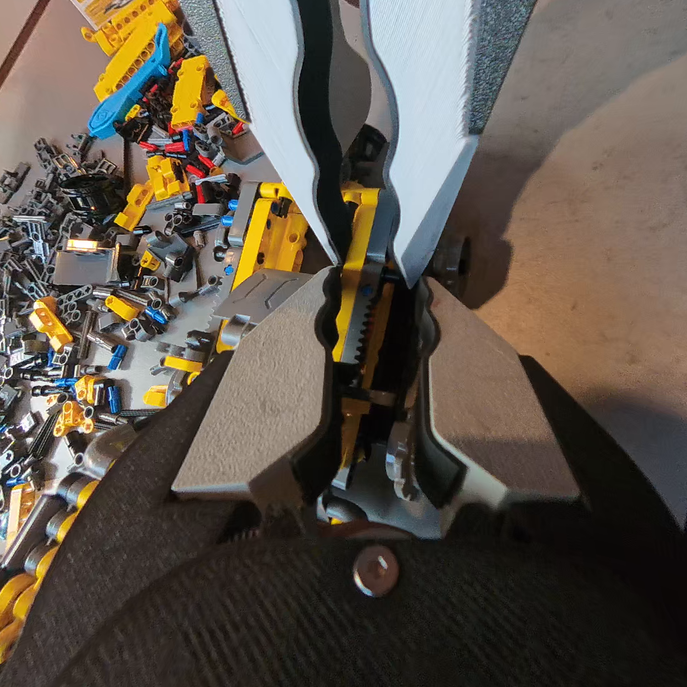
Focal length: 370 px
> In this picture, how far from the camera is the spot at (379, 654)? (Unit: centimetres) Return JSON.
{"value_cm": 4.6}
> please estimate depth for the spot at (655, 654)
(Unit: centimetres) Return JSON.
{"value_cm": 4.3}
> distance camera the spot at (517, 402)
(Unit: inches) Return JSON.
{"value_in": 3.0}
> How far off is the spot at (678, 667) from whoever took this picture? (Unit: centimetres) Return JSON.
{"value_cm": 4.2}
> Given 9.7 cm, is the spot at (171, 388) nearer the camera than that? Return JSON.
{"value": false}
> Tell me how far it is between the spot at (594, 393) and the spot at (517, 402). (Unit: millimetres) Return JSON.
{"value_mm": 102}
